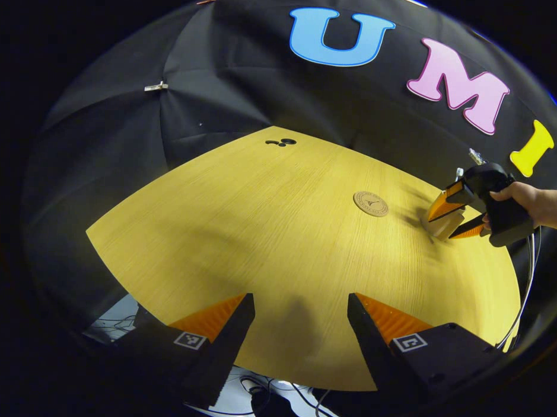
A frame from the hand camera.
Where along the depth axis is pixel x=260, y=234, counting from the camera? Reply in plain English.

From where the picture was taken, pixel x=260, y=234 is about 11.5 in away.

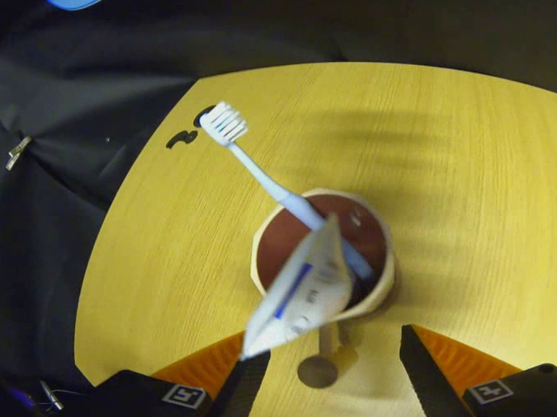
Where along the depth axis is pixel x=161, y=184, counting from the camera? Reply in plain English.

From where the picture was taken, pixel x=161, y=184 is about 15.2 in away.

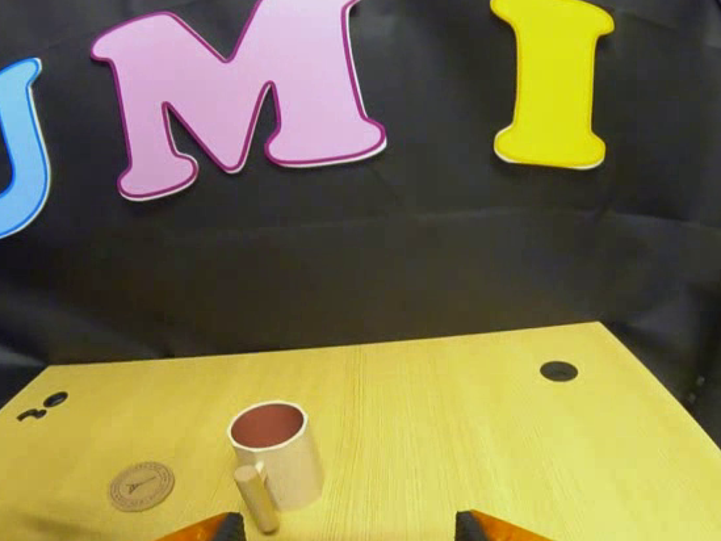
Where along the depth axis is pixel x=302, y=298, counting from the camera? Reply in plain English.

From where the picture was taken, pixel x=302, y=298 is about 24.4 in away.

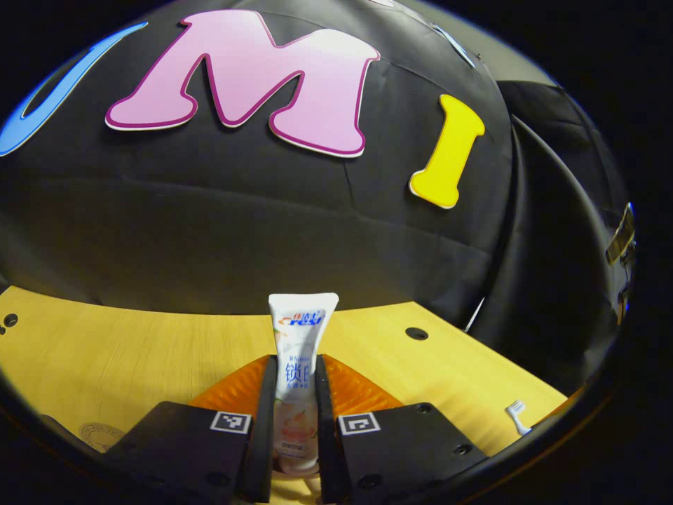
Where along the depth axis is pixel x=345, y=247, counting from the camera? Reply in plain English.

From where the picture was taken, pixel x=345, y=247 is about 15.0 in away.

